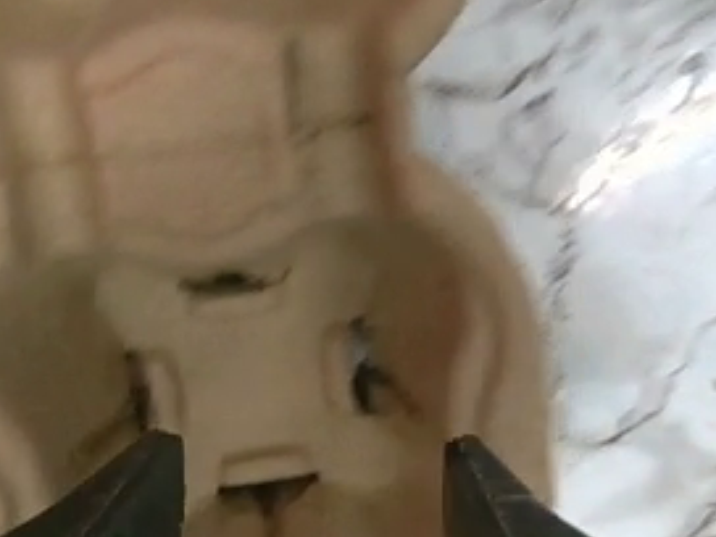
lens-to-point (275, 511) distance: 21.7cm.
lens-to-point (319, 496) distance: 22.0cm.
3D dist point (11, 361) to point (680, 3): 16.3cm.
camera range to point (559, 319): 24.8cm.
point (11, 361) distance from lens: 17.8cm.
nearer the camera, point (401, 172) or point (680, 3): Point (401, 172).
distance camera to point (43, 235): 17.3cm.
